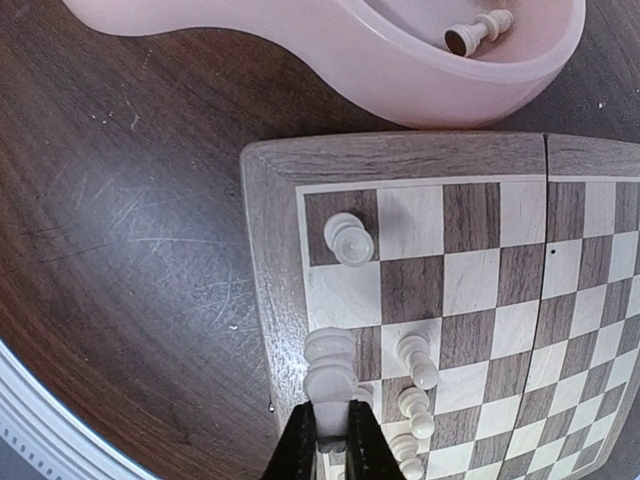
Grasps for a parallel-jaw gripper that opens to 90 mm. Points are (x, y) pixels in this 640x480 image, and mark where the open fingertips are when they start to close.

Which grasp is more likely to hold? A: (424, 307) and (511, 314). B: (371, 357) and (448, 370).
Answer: B

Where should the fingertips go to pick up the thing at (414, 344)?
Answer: [[375, 356], [451, 360]]

